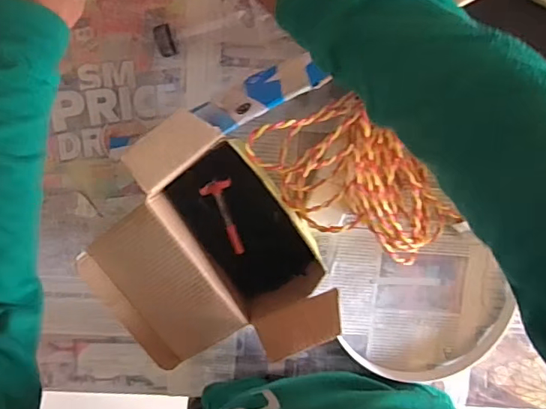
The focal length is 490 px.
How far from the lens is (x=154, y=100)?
0.509m

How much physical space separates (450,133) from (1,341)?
277 mm

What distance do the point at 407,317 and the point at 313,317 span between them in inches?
6.19

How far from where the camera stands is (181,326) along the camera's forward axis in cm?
45.6

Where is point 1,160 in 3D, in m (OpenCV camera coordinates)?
(-0.183, -0.030, 0.334)

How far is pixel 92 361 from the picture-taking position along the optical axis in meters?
0.546

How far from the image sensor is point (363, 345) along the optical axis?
21.55 inches

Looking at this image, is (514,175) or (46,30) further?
(46,30)

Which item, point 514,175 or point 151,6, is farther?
point 151,6

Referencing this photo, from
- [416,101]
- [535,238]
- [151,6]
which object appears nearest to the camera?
[535,238]

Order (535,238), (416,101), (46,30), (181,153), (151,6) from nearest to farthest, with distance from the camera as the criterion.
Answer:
1. (535,238)
2. (416,101)
3. (46,30)
4. (181,153)
5. (151,6)

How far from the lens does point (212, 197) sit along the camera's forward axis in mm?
484

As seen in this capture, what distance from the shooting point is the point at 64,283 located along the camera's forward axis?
0.535 metres

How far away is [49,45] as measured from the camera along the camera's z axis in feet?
1.228

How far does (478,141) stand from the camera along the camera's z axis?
23.2cm

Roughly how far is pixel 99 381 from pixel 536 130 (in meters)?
0.506

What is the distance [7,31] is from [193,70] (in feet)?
0.610

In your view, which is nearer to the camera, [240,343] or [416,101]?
[416,101]

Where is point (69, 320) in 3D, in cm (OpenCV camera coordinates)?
(-22.0, 12.6, 53.5)

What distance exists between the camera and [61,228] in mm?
528

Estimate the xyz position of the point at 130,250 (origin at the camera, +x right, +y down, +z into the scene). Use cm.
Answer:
(-12.9, 4.2, 44.6)

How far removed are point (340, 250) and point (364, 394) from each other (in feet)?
0.527

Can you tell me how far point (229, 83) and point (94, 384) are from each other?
1.182 feet
